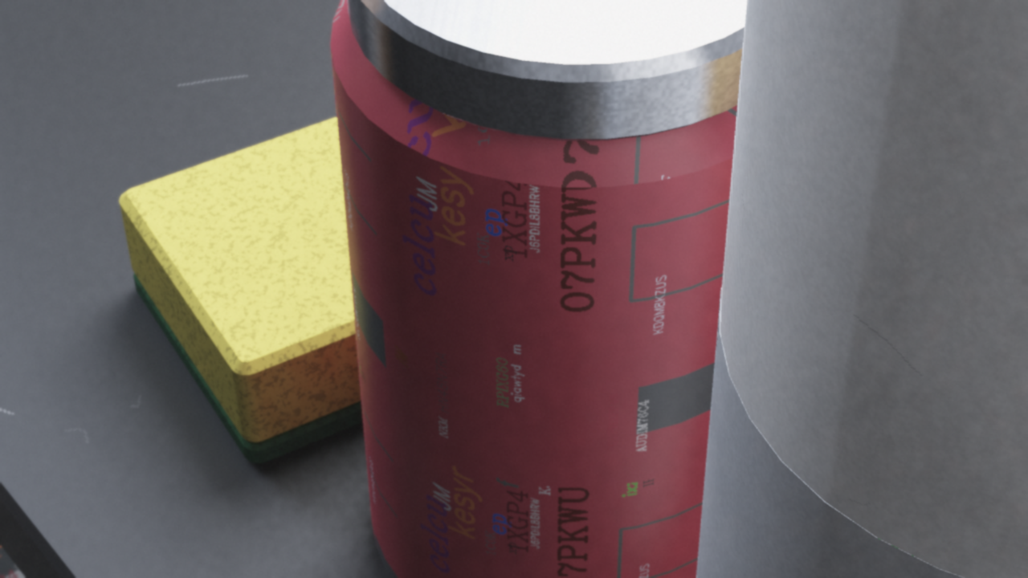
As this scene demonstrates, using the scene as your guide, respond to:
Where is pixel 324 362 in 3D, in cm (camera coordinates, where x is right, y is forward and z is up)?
(-4.2, 43.2, -1.6)

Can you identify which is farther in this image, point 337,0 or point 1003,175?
point 337,0

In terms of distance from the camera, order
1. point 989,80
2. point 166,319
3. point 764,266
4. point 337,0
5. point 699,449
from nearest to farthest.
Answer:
point 989,80 < point 764,266 < point 699,449 < point 166,319 < point 337,0

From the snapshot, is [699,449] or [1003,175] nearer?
[1003,175]

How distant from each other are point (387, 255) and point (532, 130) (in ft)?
0.150

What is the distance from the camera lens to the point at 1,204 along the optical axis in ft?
1.674

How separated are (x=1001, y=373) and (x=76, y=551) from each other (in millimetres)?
273

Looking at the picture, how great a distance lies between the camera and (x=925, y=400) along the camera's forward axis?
0.205 meters

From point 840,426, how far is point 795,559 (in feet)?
0.088

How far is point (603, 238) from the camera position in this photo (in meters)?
0.316

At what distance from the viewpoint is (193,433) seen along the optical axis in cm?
45.0

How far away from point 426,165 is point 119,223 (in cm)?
20.7

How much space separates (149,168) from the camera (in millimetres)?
521

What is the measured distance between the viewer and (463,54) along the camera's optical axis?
0.995 ft

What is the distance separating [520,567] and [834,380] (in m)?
0.169

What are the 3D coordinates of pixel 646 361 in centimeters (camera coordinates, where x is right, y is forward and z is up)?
(2.3, 33.7, -1.2)

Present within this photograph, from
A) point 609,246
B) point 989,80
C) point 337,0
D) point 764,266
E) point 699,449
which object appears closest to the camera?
point 989,80

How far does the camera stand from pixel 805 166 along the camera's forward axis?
204 millimetres

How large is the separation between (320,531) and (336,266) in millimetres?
60

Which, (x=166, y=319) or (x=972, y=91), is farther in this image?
(x=166, y=319)

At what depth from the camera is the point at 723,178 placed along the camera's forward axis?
316 mm

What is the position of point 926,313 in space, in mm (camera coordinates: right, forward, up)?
(42, 198, -2)

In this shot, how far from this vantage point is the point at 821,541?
0.231m
